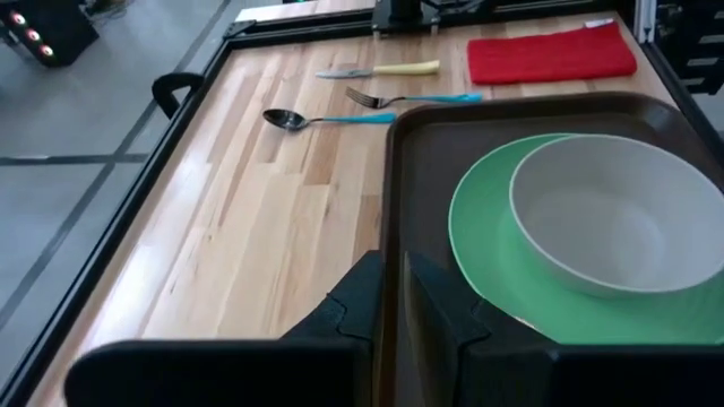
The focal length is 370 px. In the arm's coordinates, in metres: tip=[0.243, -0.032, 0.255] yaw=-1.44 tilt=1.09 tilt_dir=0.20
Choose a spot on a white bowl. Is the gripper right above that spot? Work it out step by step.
White bowl: pixel (617, 207)
Where the gripper would land: below the picture
Error right in the picture ≈ 0.228 m
Error up in the picture ≈ 0.199 m
Picture right, in the arm's axes = (cos(yaw), sin(yaw)) = (cos(-1.44), sin(-1.44)) = (0.130, -0.991)
Picture up, in the arm's axes = (-sin(yaw), cos(yaw)) = (0.991, 0.130)
Move = error right · picture right + error up · picture up = 0.228 · (0.130, -0.991) + 0.199 · (0.991, 0.130) = (0.227, -0.200) m
Target = tip + move = (0.243, -0.032) + (0.227, -0.200) = (0.470, -0.232) m
Distance to move = √(0.227² + (-0.200)²) = 0.303 m
Lined up (within 0.02 m)? 0.303 ≥ 0.02, so no
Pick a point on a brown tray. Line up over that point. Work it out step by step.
Brown tray: pixel (441, 136)
Where the gripper would land: below the picture
Error right in the picture ≈ 0.066 m
Error up in the picture ≈ 0.361 m
Picture right, in the arm's axes = (cos(yaw), sin(yaw)) = (cos(-1.44), sin(-1.44)) = (0.130, -0.991)
Picture up, in the arm's axes = (-sin(yaw), cos(yaw)) = (0.991, 0.130)
Move = error right · picture right + error up · picture up = 0.066 · (0.130, -0.991) + 0.361 · (0.991, 0.130) = (0.366, -0.018) m
Target = tip + move = (0.243, -0.032) + (0.366, -0.018) = (0.609, -0.050) m
Distance to move = √(0.366² + (-0.018)²) = 0.366 m
Already lined up (within 0.02 m)? 0.366 ≥ 0.02, so no
